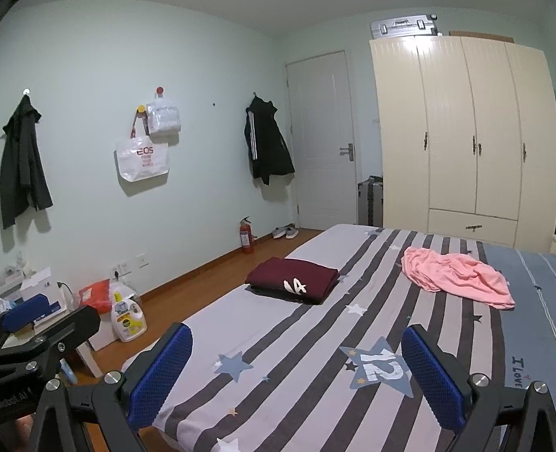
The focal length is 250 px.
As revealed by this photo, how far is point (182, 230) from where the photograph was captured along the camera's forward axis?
2.048 metres

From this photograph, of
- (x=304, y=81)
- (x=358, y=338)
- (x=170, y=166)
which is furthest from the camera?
(x=304, y=81)

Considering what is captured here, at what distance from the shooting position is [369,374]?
453 mm

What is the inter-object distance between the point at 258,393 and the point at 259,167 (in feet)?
7.545

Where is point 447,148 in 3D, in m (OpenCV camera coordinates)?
(1.252, -0.622, 1.517)

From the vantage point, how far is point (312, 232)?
3049 mm

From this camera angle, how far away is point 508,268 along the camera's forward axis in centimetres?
75.5

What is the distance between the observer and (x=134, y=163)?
5.131 feet

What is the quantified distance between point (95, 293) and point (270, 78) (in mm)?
2814

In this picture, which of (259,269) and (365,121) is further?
(365,121)

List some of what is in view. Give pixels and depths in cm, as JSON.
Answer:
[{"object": "striped bed", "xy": [295, 397], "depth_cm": 42.6}, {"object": "folded maroon garment", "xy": [293, 281], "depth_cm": 81.8}, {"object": "crumpled pink garment", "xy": [460, 277], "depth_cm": 72.9}]

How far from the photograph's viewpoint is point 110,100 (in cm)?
135.5

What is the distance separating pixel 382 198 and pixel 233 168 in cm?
144.0

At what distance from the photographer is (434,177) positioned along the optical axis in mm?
1643

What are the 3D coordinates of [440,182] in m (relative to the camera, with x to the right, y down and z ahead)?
(1.231, -0.371, 1.622)

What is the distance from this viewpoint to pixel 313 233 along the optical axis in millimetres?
3005

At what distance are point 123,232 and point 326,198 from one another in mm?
2171

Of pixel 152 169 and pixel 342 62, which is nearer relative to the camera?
pixel 152 169
